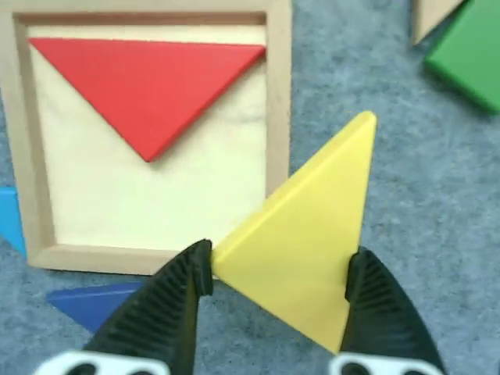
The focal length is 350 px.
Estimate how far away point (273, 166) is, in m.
0.14
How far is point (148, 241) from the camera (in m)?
0.16
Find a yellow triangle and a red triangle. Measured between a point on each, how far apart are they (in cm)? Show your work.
Yellow triangle: pixel (285, 258), depth ≈ 11.1 cm
Red triangle: pixel (150, 87), depth ≈ 13.9 cm
Offset across the image ≈ 8.0 cm
Depth offset = 13.9 - 11.1 = 2.8 cm
Distance = sqrt(offset across the image^2 + depth offset^2) = sqrt(8.0^2 + 2.8^2) = 8.5 cm
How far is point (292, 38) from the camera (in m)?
0.14
